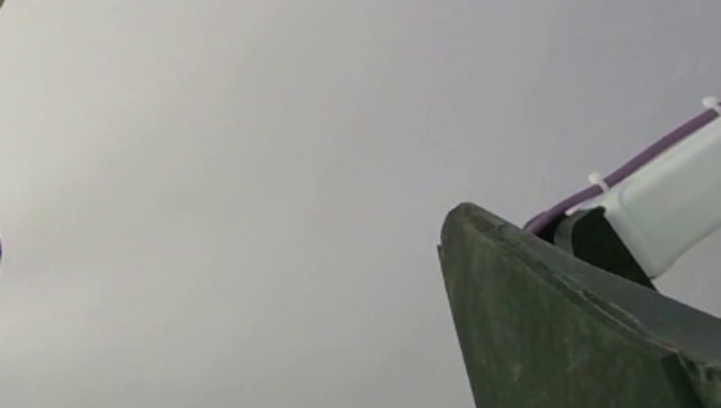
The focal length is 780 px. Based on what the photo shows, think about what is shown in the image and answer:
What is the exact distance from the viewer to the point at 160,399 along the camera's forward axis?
0.81 meters

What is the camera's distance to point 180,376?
811 millimetres

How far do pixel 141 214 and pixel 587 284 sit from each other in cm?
74.0

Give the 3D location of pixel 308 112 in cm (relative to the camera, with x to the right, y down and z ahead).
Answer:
(-5.7, -9.6, 80.9)

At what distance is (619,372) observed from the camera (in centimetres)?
9.2

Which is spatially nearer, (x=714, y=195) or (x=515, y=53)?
(x=714, y=195)

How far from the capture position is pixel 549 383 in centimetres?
11.0

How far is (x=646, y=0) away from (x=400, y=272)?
37.0 centimetres

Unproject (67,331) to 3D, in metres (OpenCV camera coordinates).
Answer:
(-0.311, 0.137, 0.800)

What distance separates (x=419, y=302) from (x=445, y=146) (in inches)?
6.34

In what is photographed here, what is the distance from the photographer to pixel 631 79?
0.83 metres

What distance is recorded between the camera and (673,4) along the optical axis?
83.0cm

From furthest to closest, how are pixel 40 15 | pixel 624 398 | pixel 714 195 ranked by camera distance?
pixel 40 15 > pixel 714 195 > pixel 624 398

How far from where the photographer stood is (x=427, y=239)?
822mm

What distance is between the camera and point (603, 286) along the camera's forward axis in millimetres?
108

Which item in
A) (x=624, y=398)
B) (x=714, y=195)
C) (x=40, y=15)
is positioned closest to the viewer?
(x=624, y=398)

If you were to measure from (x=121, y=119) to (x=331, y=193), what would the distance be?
0.772 ft

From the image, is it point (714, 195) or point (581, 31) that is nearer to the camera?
point (714, 195)

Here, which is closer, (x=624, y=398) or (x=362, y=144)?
(x=624, y=398)

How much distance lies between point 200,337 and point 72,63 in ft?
1.05

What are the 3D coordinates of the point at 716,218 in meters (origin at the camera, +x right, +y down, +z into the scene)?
(0.218, 0.007, 0.533)

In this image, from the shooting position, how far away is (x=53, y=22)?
0.79 meters

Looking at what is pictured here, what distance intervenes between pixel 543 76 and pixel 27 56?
0.54 meters
